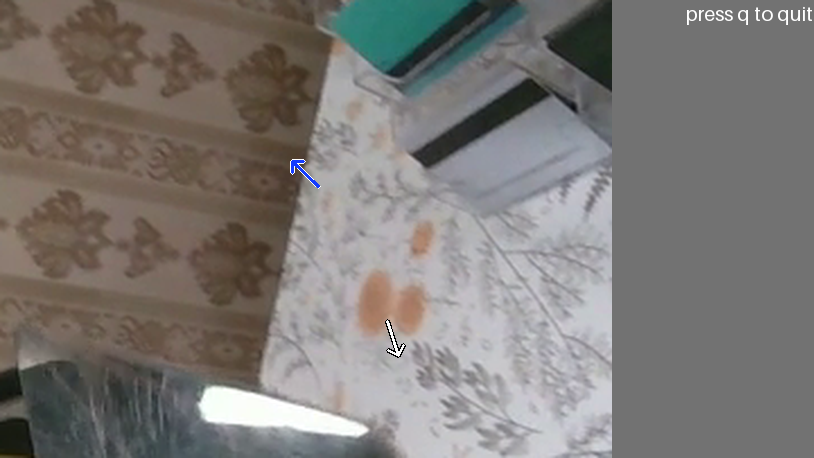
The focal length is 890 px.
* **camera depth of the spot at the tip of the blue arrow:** 72.9cm
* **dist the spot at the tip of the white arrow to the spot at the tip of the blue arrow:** 27.0cm
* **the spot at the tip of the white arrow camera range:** 49.8cm
